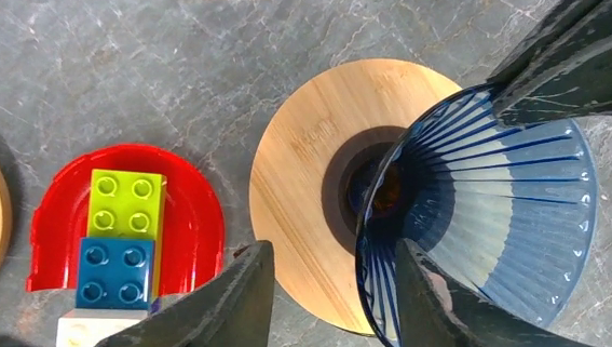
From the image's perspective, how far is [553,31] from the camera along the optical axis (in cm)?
11.8

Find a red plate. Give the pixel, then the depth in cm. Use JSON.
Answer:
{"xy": [187, 212], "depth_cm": 25.6}

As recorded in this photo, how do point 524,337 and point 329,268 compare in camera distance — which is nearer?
point 524,337

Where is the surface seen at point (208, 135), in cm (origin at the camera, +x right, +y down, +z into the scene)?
(-5.7, -2.2, 28.5)

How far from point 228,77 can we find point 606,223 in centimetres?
28.3

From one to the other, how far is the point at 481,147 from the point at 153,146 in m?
0.167

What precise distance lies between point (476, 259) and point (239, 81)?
0.177 meters

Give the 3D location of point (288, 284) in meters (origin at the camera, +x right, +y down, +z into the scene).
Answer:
(-0.007, 0.046, 0.192)

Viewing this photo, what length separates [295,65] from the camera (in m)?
0.296

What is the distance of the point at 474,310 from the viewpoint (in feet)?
0.282

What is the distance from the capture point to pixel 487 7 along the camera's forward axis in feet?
1.046

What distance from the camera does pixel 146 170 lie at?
25.4 cm

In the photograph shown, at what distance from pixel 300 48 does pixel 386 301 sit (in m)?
0.193

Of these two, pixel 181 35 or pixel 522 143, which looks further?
pixel 181 35

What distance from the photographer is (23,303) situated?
0.867 ft

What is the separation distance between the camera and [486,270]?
0.182 m

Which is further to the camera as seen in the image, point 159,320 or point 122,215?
point 122,215

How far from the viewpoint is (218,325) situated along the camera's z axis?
0.271 ft
